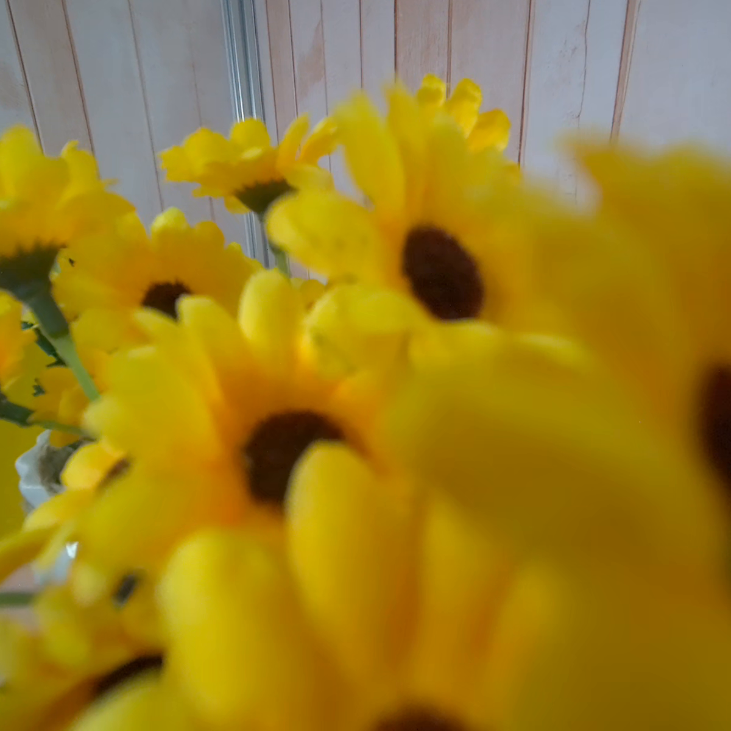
- what correction lines the end effector up with the sunflower near (x=638, y=437)? horizontal and vertical
Use metres.
- Right: 0.030 metres; up: 0.062 metres.
